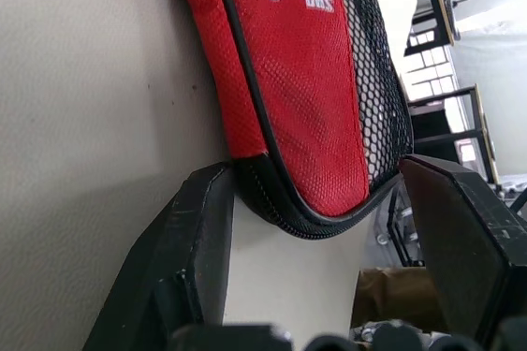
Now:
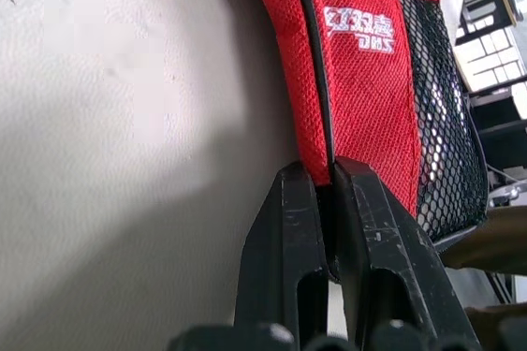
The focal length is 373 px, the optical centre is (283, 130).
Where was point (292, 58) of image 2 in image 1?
moved
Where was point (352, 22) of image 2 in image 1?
moved
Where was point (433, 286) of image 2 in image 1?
on the gripper
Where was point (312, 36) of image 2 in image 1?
moved
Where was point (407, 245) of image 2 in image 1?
on the gripper
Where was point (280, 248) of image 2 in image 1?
on the gripper
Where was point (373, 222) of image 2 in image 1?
on the gripper
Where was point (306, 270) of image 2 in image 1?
on the gripper
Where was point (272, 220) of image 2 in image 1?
on the gripper
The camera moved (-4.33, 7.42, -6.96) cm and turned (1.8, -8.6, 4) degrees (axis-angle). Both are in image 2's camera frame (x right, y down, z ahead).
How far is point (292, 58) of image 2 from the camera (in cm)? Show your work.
In image 1: it moved, so can't triangulate
Estimated depth ≈ 9.1 cm
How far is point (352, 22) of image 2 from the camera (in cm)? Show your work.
In image 1: it moved, so can't triangulate
Estimated depth ≈ 12.2 cm
